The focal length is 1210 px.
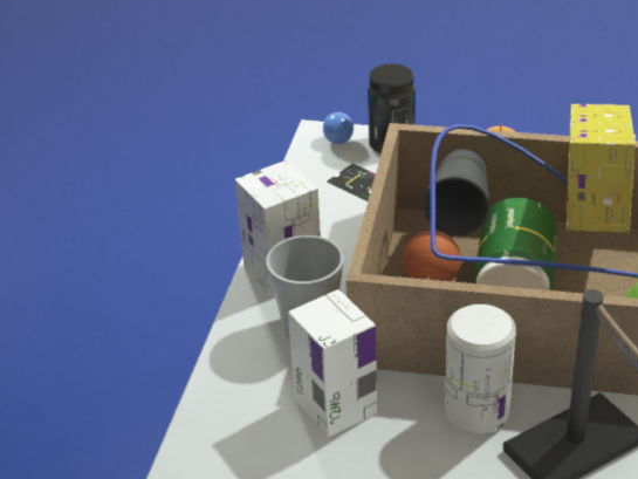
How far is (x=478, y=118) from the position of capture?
2.83m

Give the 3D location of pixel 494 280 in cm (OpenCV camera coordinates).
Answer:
(19.0, 4.4, 130.3)

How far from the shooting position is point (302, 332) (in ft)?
3.85

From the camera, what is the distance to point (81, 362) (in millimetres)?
2232

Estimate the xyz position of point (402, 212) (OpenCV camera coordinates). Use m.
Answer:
(0.104, -0.034, 1.508)

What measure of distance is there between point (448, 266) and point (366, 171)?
0.907 ft

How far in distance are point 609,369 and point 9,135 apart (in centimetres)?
196.1

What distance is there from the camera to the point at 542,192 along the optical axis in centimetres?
145.8

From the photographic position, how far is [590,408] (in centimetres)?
121.1

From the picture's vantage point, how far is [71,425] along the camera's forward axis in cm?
210.6

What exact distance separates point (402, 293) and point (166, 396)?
102.0cm

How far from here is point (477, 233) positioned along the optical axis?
4.814 ft

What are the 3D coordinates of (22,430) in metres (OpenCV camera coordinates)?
(-0.509, 0.328, 2.103)

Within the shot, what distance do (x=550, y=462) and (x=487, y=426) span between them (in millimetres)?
75

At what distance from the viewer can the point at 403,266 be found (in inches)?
56.04

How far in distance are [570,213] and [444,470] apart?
0.30m

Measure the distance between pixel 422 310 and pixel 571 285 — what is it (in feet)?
0.79

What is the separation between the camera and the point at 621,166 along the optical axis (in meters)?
1.24
